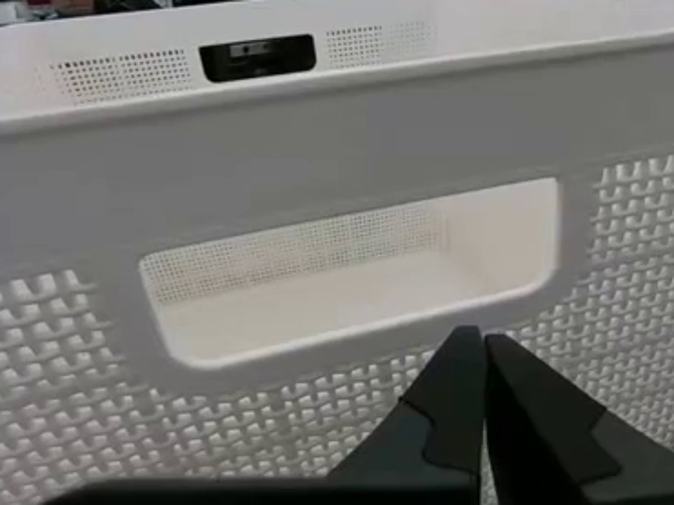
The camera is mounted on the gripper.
- Find the distance between the surface at (29, 238) and the camera.
- 99 mm
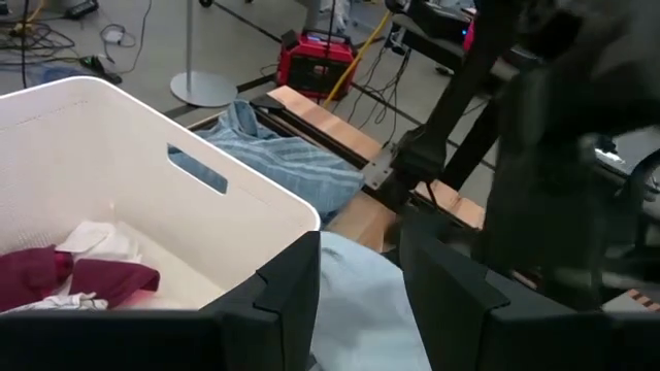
- Find the distance between the surface at (407, 211) and the camera.
- 663 mm
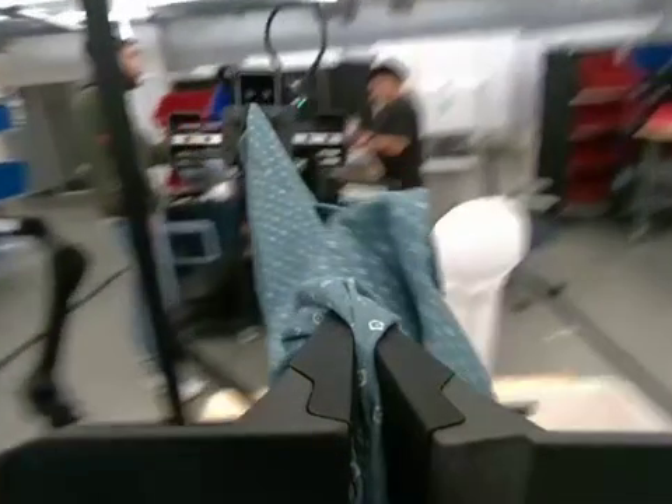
- Find the distance between the surface at (555, 160) and the camera.
- 4593 mm
